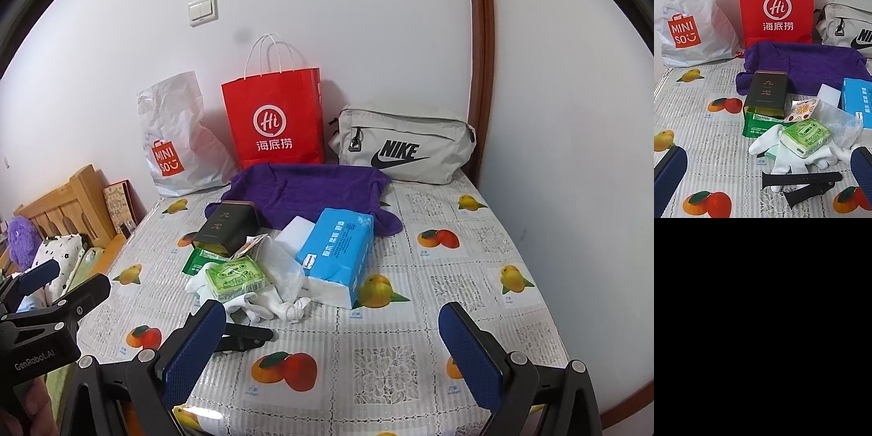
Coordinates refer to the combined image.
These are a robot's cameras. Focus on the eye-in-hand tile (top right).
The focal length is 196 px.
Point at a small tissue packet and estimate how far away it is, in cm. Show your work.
Location: (806, 136)
Endpoints: (788, 126), (821, 147)
Size in pixels = sqrt((821 - 788)^2 + (147 - 126)^2) = 39 px
Real size ≈ 6.3 cm
Depth = focal length * real size / size in pixels = 196 * 6.3 / 39 = 31.7 cm
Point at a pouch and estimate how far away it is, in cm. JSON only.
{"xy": [864, 31], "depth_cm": 57.7}
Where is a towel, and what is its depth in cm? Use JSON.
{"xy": [804, 65], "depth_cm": 57.6}
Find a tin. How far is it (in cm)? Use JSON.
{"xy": [768, 93], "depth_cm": 38.5}
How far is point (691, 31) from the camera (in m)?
0.49
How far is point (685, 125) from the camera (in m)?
0.40
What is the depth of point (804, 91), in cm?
46.9
